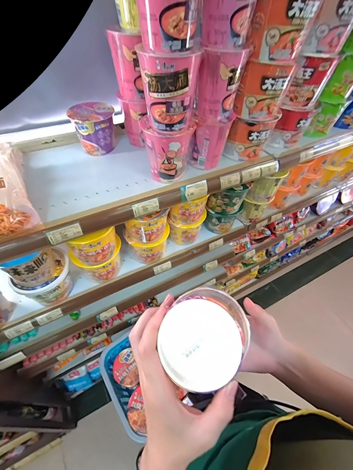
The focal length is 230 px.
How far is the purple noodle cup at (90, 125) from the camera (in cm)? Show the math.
Opposite edges: (90, 101), (90, 155)
True span ≈ 13.5 cm
Apparent span = 155 - 101 = 54 px
Distance from the camera = focal length · true span / apparent span = 230 · 13.5 / 54 = 57.5 cm
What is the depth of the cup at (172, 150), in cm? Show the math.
Opposite edges: (194, 125), (155, 180)
True span ≈ 14.9 cm
Apparent span = √((194 - 155)² + (180 - 125)²) = 67 px
Distance from the camera = focal length · true span / apparent span = 230 · 14.9 / 67 = 51.1 cm
